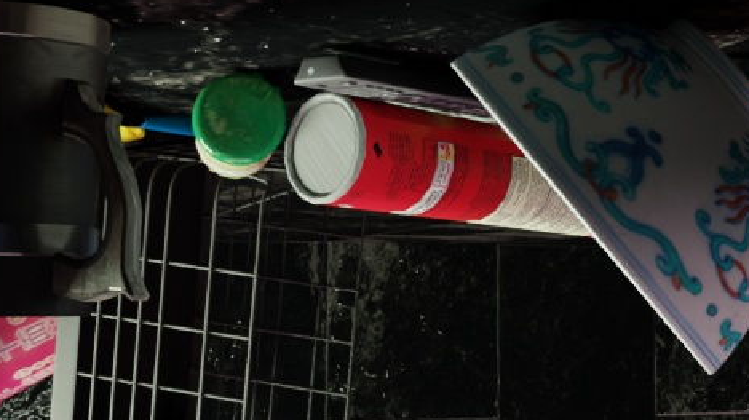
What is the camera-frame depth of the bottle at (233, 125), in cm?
70.2
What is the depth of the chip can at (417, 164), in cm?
72.1
